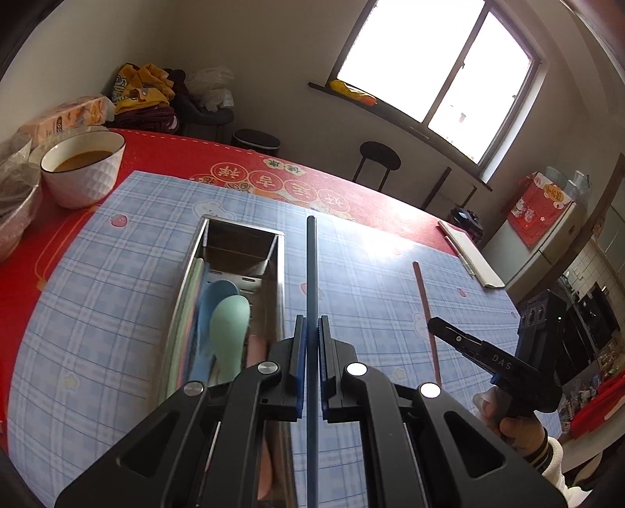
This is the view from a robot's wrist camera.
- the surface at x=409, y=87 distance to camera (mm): 1096
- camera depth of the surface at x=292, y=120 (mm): 1082
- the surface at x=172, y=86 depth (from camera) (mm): 622
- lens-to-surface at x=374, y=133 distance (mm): 1171
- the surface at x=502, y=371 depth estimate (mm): 141
